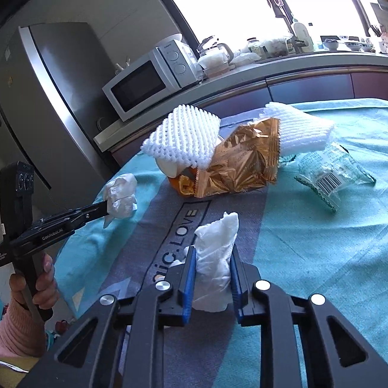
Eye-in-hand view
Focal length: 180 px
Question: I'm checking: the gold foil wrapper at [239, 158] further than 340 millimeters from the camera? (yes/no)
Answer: no

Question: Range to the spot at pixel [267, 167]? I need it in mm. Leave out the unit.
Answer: 163

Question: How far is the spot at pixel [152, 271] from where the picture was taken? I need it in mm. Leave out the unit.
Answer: 168

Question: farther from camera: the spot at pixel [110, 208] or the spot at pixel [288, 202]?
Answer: spot at pixel [110, 208]

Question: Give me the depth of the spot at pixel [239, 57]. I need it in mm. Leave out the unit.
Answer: 826

